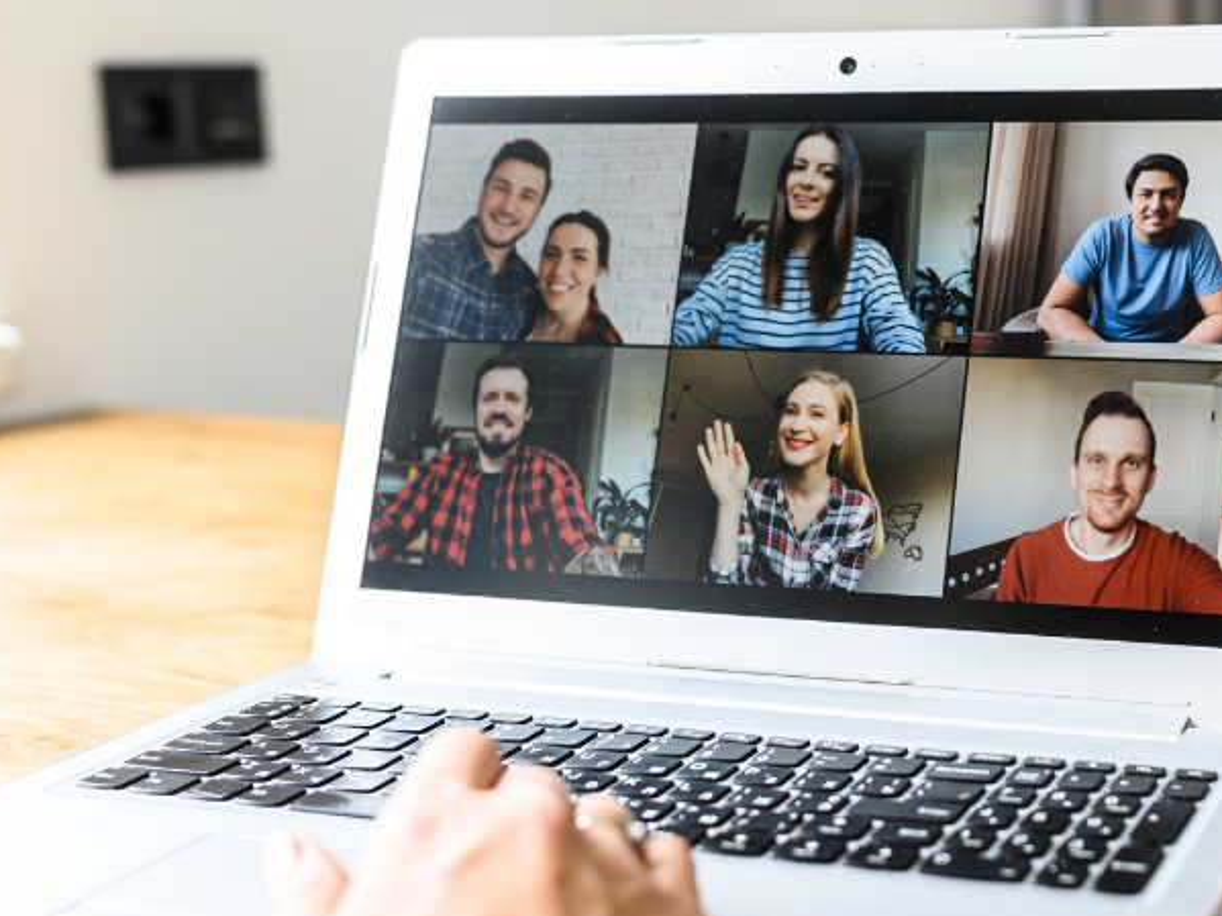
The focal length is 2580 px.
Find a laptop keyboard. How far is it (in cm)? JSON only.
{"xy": [715, 788], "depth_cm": 80.1}
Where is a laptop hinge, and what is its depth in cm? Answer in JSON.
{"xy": [792, 694], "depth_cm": 90.7}
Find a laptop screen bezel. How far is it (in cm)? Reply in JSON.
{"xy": [859, 645], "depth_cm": 91.2}
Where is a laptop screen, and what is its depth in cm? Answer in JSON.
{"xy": [849, 355], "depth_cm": 93.4}
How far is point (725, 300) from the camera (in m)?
0.95
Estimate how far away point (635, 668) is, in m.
0.94
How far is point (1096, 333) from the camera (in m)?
0.90
